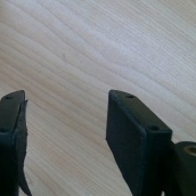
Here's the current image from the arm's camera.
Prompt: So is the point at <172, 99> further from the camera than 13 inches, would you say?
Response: No.

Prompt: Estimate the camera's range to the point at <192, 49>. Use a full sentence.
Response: The distance from the camera to the point at <192, 49> is 9.2 inches.

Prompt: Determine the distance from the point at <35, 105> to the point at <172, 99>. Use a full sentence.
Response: The point at <35, 105> and the point at <172, 99> sit about 4.5 inches from each other.

